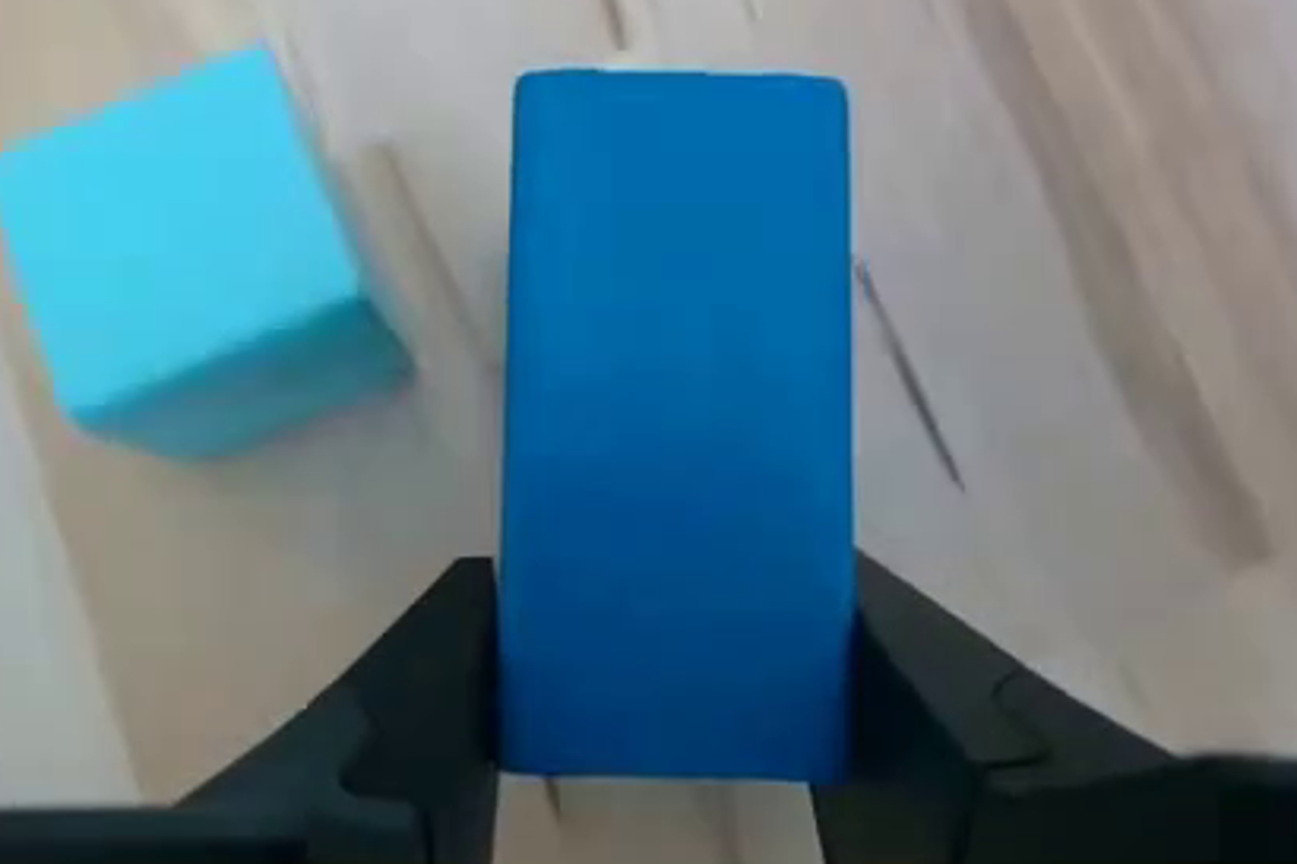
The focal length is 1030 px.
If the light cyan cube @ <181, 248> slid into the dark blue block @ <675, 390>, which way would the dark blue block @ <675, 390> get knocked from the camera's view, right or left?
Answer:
right
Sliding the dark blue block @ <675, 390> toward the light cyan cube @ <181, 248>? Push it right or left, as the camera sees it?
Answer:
left
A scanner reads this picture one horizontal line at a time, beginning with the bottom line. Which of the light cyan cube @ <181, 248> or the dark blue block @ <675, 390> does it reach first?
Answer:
the dark blue block
